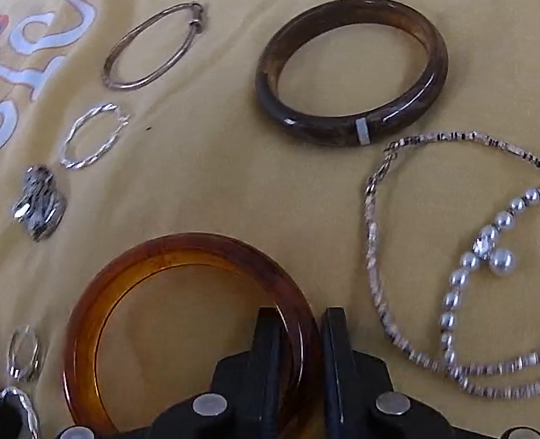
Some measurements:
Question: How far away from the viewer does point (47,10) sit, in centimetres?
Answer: It's 28.7 cm away.

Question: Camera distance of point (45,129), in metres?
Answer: Estimated at 0.210 m.

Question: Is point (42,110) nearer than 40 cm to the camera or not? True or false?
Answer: True.

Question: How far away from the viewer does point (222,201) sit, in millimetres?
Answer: Maybe 145 mm.

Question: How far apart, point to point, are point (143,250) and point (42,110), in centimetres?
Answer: Just about 14.9 cm.

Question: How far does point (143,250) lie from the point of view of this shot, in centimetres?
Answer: Around 12.8 cm.

